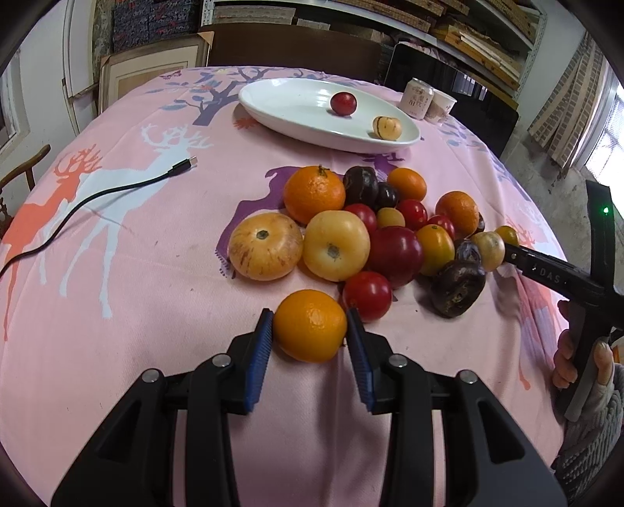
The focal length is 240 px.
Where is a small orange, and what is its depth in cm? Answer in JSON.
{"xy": [309, 332], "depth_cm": 10.5}
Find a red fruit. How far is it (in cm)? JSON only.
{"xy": [343, 103], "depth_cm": 29.2}
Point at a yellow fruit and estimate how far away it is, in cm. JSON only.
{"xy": [385, 127], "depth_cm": 26.5}
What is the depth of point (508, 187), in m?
0.346
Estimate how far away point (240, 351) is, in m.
0.085
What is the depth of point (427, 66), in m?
1.807
